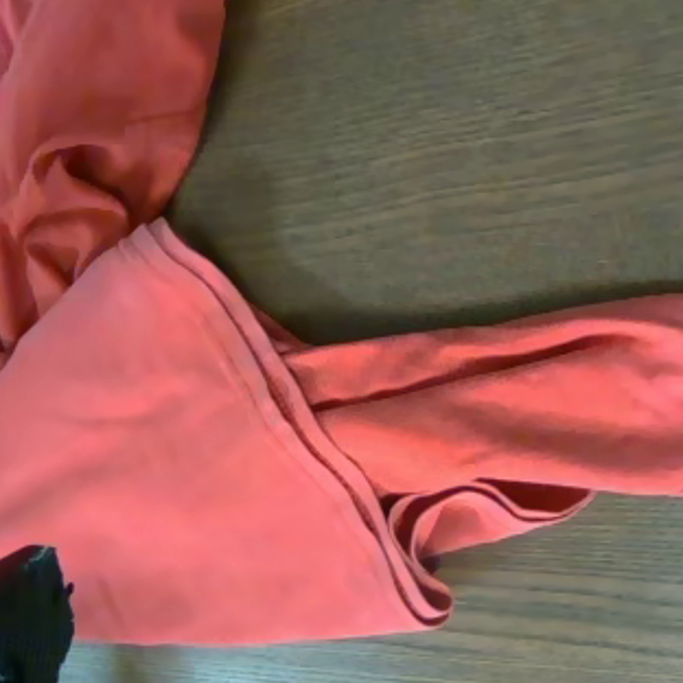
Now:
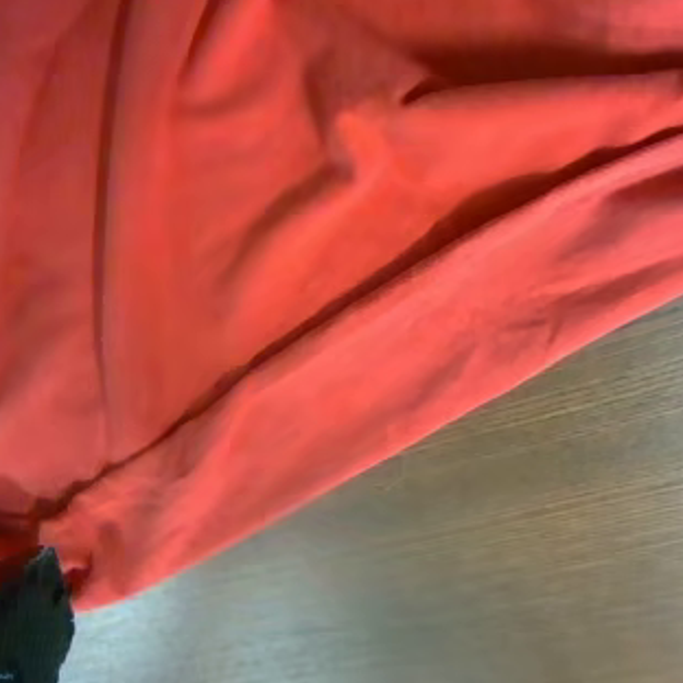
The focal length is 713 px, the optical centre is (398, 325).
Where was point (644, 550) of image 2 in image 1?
out of view
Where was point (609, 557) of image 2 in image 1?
out of view
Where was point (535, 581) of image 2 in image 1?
out of view
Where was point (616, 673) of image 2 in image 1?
out of view
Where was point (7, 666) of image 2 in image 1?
on the gripper
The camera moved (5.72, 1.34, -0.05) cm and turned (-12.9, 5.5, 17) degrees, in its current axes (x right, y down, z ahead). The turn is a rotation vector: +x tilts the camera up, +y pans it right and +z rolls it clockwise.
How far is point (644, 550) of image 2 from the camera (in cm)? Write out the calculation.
Match in image 1: out of view, so can't triangulate
Estimated depth: about 30.8 cm
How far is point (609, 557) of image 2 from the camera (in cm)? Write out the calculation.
Match in image 1: out of view, so can't triangulate
Estimated depth: about 31.3 cm
